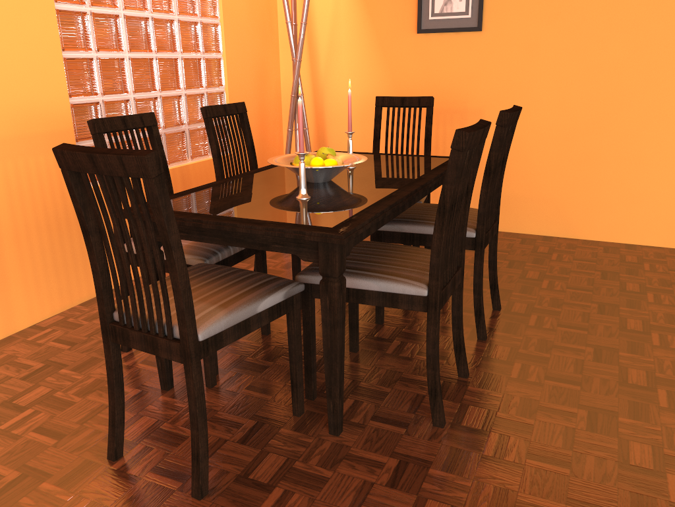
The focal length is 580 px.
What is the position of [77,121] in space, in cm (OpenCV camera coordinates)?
(-106, -54, 239)

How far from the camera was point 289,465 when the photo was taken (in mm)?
1463

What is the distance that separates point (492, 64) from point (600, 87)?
1.86ft

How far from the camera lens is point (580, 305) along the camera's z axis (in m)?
2.38

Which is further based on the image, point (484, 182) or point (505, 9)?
point (505, 9)

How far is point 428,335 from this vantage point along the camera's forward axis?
1545 millimetres

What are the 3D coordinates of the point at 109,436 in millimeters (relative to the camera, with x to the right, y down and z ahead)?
(-578, 464, 1483)

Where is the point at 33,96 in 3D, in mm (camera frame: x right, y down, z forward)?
(-1132, -584, 2180)

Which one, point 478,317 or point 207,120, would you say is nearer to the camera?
point 478,317

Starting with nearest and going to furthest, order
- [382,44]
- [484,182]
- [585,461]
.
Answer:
[585,461] → [484,182] → [382,44]

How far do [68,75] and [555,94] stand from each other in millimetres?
2363

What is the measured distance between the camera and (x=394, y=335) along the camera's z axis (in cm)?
215

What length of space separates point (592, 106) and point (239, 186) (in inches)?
81.8

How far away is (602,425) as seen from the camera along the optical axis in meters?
1.60

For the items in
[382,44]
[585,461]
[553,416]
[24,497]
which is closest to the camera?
[24,497]

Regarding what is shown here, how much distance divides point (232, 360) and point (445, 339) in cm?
76

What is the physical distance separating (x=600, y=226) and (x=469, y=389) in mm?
1840

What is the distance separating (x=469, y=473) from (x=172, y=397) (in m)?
0.90

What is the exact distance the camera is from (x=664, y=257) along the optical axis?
2.94 metres

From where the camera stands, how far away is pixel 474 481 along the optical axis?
139cm

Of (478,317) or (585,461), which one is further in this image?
(478,317)

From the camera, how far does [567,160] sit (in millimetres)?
3173

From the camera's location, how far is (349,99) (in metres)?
2.15
